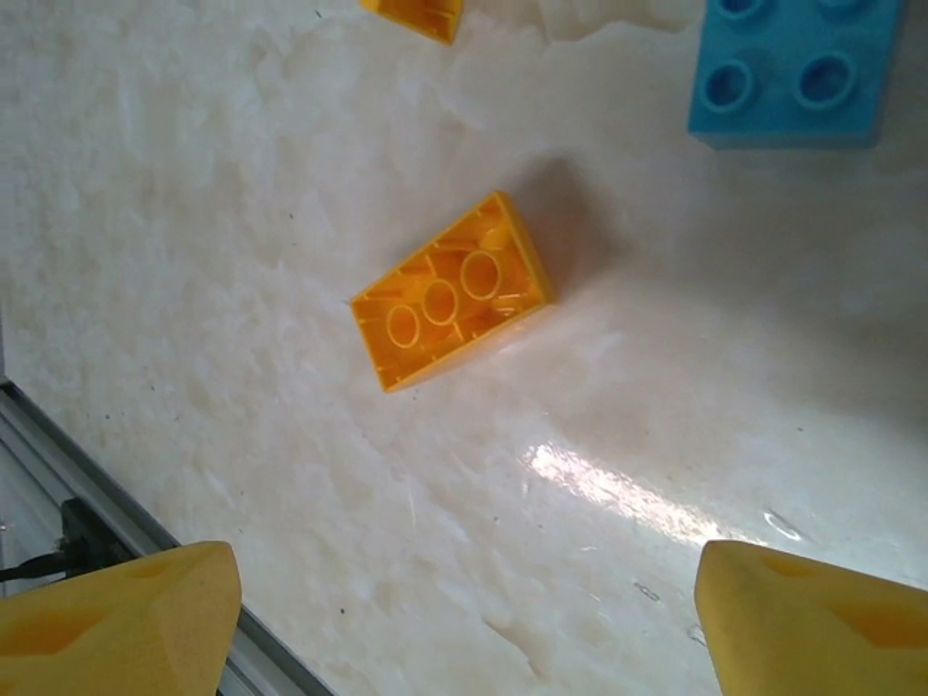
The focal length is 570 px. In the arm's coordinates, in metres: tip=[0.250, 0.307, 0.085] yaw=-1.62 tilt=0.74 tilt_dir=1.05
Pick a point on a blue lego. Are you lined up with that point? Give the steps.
Blue lego: pixel (790, 71)
Spot straight below the gripper: (643, 456)
Offset right in the picture ≈ 0.033 m
Offset up in the picture ≈ 0.084 m
Picture right, in the arm's axes = (cos(yaw), sin(yaw)) = (cos(-1.62), sin(-1.62)) = (-0.049, -0.999)
Picture up, in the arm's axes = (-sin(yaw), cos(yaw)) = (0.999, -0.049)
Move = offset right · picture right + offset up · picture up = 0.033 · (-0.049, -0.999) + 0.084 · (0.999, -0.049) = (0.082, -0.037) m
New position = tip + move = (0.250, 0.307) + (0.082, -0.037) = (0.332, 0.270) m
Length of the move = √(0.082² + (-0.037)²) = 0.090 m
Lined up (within 0.02 m)? 0.090 ≥ 0.02, so no
